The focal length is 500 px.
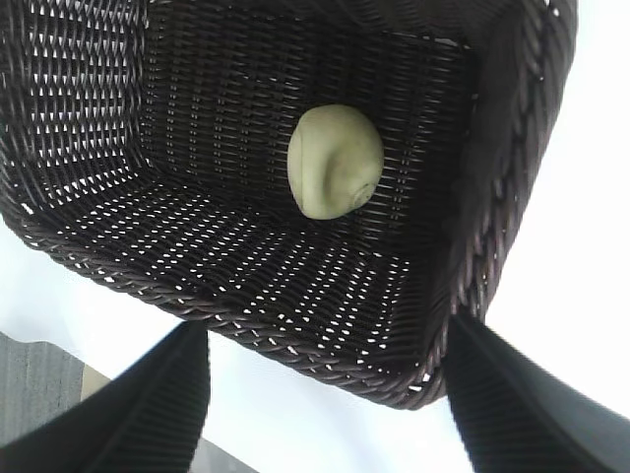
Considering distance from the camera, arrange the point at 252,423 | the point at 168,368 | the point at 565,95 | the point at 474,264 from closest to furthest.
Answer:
the point at 168,368 < the point at 474,264 < the point at 565,95 < the point at 252,423

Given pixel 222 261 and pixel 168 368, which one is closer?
pixel 168 368

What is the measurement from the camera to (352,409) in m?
0.346

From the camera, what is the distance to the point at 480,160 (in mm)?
206

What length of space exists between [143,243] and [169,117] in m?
0.093

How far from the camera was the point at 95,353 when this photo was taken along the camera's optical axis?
433 mm

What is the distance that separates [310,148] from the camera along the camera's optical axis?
0.277 m

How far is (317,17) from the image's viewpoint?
285 millimetres

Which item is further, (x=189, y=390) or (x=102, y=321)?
(x=102, y=321)

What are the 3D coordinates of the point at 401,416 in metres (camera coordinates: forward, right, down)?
(0.332, 0.054, 0.125)

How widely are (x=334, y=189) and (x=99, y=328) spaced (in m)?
0.261

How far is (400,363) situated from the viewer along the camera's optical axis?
0.730 feet

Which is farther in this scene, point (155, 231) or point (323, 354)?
point (155, 231)

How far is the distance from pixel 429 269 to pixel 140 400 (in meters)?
0.210

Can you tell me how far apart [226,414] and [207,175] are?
0.186 m

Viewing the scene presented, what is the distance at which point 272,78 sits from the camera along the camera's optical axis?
12.06 inches

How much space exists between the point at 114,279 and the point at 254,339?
92 mm

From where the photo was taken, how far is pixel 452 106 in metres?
0.270

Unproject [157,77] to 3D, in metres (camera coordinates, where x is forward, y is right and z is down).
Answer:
(0.338, -0.107, -0.098)

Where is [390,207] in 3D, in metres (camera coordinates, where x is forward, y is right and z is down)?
(0.292, 0.042, -0.010)

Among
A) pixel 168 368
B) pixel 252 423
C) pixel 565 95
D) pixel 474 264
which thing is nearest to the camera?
pixel 168 368

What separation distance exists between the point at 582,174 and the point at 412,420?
7.22 inches

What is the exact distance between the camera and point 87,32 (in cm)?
31.2
